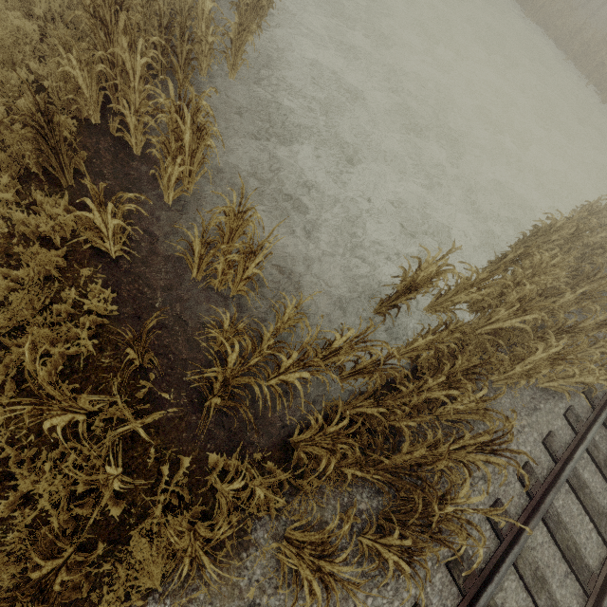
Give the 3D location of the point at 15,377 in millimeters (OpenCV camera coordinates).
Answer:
(-3499, 894, 3689)

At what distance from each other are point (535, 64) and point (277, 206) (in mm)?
24126

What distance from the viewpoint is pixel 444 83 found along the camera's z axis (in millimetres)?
12531

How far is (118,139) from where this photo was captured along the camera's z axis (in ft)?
17.9

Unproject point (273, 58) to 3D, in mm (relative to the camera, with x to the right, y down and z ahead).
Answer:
(-817, -6709, 8305)

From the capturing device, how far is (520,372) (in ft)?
18.2

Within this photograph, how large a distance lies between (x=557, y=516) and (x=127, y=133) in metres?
9.69

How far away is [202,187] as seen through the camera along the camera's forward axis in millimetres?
5824

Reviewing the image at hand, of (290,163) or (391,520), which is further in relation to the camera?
(290,163)

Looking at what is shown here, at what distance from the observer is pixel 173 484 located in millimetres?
3654

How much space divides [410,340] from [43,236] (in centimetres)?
661

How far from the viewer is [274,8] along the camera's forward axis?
9273 mm

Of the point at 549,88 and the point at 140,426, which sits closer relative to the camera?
the point at 140,426

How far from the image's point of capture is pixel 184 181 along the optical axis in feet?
17.7

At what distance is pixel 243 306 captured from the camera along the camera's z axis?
5.23 metres

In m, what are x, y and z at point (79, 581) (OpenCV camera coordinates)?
(-2.32, 2.88, 3.14)

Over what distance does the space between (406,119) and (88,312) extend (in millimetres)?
10675

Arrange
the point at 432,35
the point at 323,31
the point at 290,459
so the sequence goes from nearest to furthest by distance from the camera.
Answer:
the point at 290,459
the point at 323,31
the point at 432,35

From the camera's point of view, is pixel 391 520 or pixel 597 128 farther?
pixel 597 128

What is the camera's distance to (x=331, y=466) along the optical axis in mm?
3217

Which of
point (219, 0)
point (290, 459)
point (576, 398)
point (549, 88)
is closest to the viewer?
point (290, 459)

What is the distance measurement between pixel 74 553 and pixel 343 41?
555 inches

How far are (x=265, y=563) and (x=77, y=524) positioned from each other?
2171 mm
